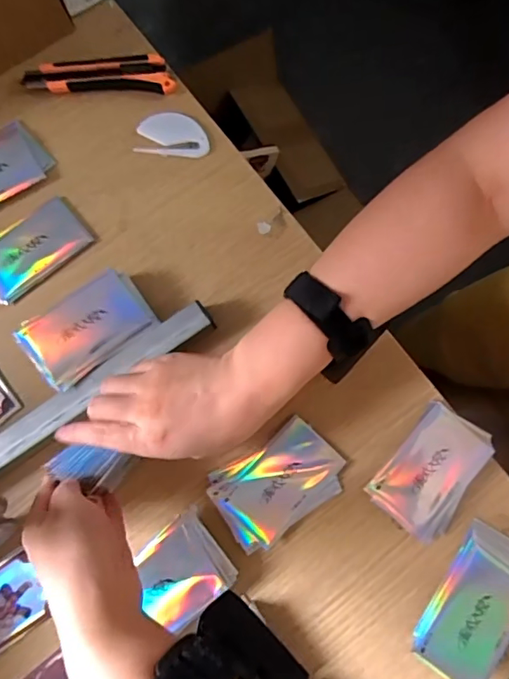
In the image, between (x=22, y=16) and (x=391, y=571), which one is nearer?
(x=391, y=571)

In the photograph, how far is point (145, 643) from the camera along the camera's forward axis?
268 millimetres

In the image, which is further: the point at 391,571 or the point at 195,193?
the point at 195,193

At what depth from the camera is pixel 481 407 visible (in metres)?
0.805

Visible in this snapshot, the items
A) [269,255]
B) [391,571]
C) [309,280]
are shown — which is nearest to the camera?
[309,280]

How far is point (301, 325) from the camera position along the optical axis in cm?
34.9

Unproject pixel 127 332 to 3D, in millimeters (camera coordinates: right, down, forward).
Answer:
(-105, -9, 443)

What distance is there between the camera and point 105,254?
1.582ft

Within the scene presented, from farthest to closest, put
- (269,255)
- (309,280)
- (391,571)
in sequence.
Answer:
(269,255), (391,571), (309,280)

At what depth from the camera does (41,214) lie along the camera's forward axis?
0.492 m

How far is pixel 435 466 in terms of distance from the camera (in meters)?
0.410

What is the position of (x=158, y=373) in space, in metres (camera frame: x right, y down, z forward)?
(-0.068, 0.022, 0.384)

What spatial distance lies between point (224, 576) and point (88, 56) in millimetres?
504

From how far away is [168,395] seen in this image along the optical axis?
1.220ft

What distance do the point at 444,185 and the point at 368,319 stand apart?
0.103 m

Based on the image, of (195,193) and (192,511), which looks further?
(195,193)

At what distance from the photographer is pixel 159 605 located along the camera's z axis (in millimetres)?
407

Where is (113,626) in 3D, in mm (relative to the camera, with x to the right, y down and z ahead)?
(-68, 142, 271)

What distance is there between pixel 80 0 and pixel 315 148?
68.6cm

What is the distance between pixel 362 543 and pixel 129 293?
0.290m

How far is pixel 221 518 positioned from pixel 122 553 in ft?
0.450

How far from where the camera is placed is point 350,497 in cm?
42.8

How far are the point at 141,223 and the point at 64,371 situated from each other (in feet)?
0.509
